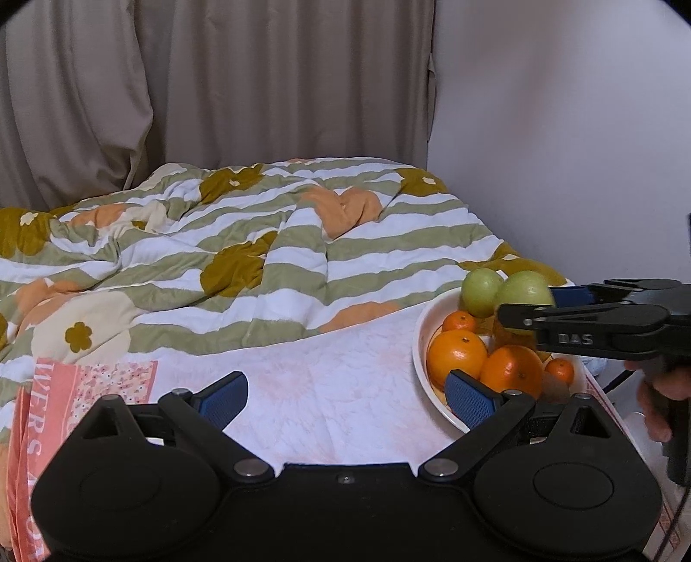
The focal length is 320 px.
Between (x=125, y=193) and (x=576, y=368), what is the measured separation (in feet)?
4.235

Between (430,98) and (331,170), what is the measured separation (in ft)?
1.770

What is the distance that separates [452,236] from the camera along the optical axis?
0.814 m

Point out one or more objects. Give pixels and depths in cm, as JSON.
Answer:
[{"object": "quilt", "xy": [277, 242], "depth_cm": 71.1}, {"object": "oranges", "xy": [457, 358], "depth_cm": 27.0}, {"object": "cream bowl", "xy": [426, 329], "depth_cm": 32.2}]

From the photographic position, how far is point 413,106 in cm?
117.3

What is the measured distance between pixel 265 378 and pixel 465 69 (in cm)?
119.7

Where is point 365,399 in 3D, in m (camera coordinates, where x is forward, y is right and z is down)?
(0.292, 0.018, 0.091)

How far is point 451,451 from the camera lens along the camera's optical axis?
2.68 inches

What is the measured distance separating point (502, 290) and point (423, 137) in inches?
48.25

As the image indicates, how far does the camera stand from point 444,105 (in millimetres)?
1073

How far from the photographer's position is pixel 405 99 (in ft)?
3.889

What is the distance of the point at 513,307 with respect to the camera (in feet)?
0.684

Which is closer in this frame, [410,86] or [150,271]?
[150,271]

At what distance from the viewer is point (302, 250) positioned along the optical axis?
68.9 centimetres

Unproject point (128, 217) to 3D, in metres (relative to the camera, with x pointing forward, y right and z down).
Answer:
(0.771, -0.639, -0.245)

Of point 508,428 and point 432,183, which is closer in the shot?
point 508,428

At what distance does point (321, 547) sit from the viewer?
41mm

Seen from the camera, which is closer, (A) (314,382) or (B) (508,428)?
(B) (508,428)
